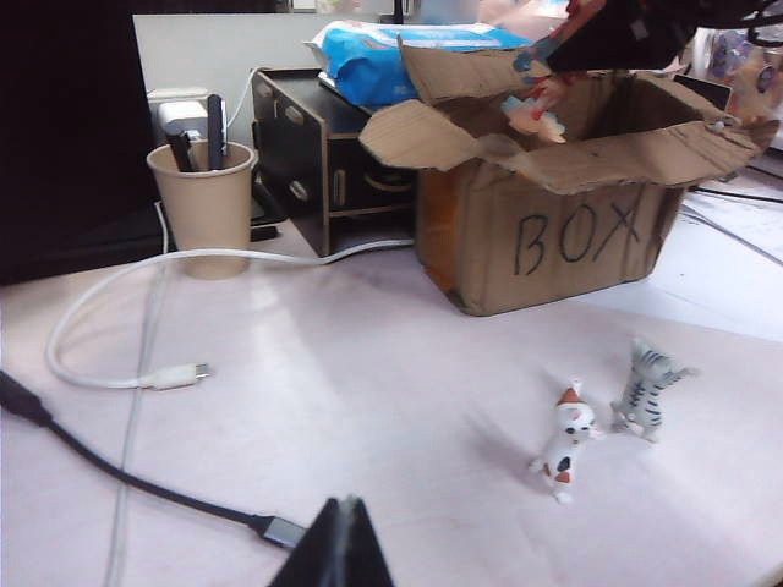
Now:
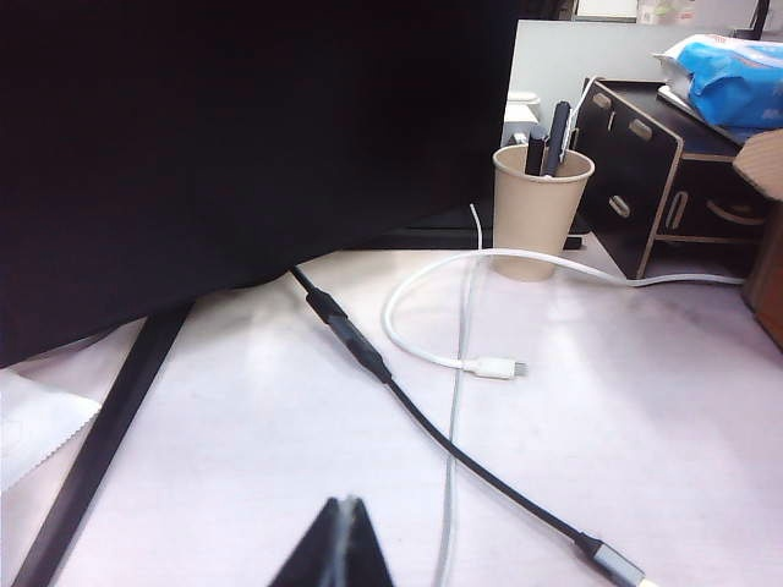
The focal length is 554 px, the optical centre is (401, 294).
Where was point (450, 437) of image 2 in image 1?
[122, 463]
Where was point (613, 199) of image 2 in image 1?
[292, 185]
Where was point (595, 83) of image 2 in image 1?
[257, 74]
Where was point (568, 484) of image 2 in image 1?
[249, 471]
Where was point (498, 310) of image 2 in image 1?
[187, 314]
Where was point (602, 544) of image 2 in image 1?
[273, 519]
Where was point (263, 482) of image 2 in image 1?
out of view
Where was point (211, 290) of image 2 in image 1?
out of view
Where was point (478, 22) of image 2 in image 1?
[78, 19]
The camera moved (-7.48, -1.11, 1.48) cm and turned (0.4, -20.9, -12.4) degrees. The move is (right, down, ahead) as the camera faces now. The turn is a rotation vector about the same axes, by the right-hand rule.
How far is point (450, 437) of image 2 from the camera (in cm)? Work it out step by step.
Same point in image 1: (122, 463)
Lens distortion: small
Corrected for the turn = (122, 463) rotated by (-0.4, 20.9, 12.4) degrees = (317, 412)
Disparity in x = 317 - 450 = -133 px
Pixels from centre = 317 - 401 = -84 px
Depth = (focal length * move right - pixels from centre * move ahead) / disparity = (554 * (-7.48) - (-84) * 1.48) / (-133) = (-4143.92 - (-124.32)) / (-133) = -4019.6 / (-133) = 30.2 cm
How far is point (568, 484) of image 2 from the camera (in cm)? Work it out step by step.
Same point in image 1: (249, 471)
Lens distortion: small
Corrected for the turn = (249, 471) rotated by (-0.4, 20.9, 12.4) degrees = (420, 454)
Disparity in x = 420 - 568 = -148 px
Pixels from centre = 420 - 401 = 19 px
Depth = (focal length * move right - pixels from centre * move ahead) / disparity = (554 * (-7.48) - 19 * 1.48) / (-148) = (-4143.92 - 28.12) / (-148) = -4172.04 / (-148) = 28.2 cm
